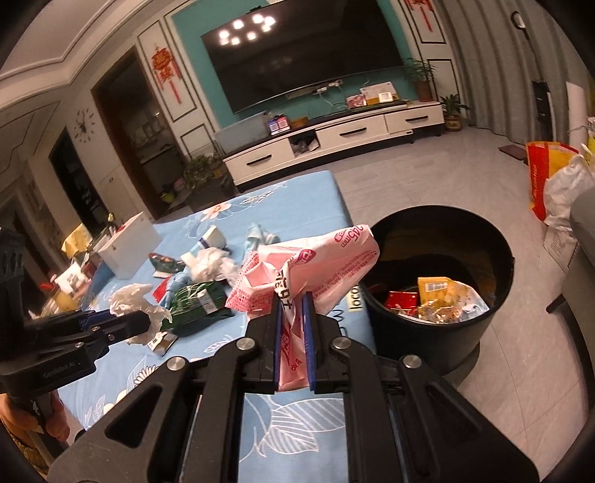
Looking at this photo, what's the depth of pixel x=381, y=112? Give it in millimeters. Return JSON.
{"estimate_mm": 1588}

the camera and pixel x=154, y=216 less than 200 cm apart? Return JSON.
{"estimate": false}

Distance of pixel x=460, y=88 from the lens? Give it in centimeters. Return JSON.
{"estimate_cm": 148.9}

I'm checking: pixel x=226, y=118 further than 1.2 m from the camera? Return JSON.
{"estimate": true}

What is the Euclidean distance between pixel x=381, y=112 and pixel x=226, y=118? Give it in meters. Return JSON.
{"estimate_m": 1.426}

